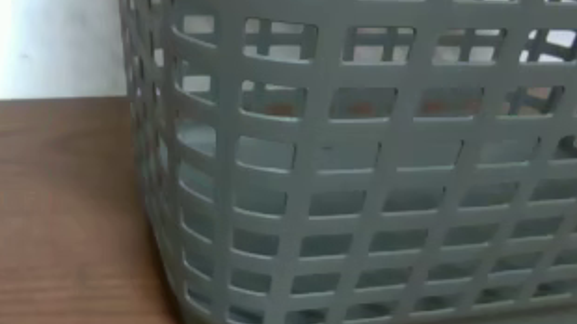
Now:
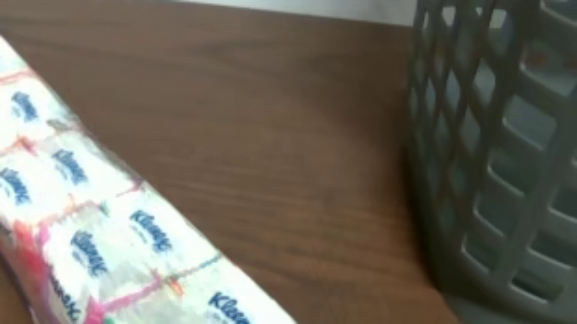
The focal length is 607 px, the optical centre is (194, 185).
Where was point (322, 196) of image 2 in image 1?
[75, 272]
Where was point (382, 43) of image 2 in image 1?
[123, 115]
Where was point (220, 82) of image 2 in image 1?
out of view
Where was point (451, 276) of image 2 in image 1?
[189, 322]
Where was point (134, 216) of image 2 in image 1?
out of view
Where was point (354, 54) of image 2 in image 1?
[98, 130]
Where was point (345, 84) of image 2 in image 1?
[90, 160]
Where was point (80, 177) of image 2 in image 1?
out of view
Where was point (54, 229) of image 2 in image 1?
out of view
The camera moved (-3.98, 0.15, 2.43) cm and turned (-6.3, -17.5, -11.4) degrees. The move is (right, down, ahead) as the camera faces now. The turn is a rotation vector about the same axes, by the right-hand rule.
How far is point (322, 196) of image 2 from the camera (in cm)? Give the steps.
Same point in image 1: (75, 272)
Lens distortion: small
Without the rotation = (75, 272) rotated by (6.3, 17.5, 11.4) degrees = (253, 197)
Disparity in x = 253 - 322 = -69 px
Pixels from centre = 253 - 194 = 59 px
Depth = (focal length × move right - pixels from centre × move ahead) / disparity = (607 × (-3.98) - 59 × 2.43) / (-69) = (-2415.86 - 143.37) / (-69) = -2559.23 / (-69) = 37.1 cm
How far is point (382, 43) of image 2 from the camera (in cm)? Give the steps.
Same point in image 1: (123, 115)
Lens distortion: small
Without the rotation = (123, 115) rotated by (6.3, 17.5, 11.4) degrees = (332, 50)
Disparity in x = 332 - 382 = -50 px
Pixels from centre = 332 - 194 = 138 px
Depth = (focal length × move right - pixels from centre × move ahead) / disparity = (607 × (-3.98) - 138 × 2.43) / (-50) = (-2415.86 - 335.34) / (-50) = -2751.2 / (-50) = 55.0 cm
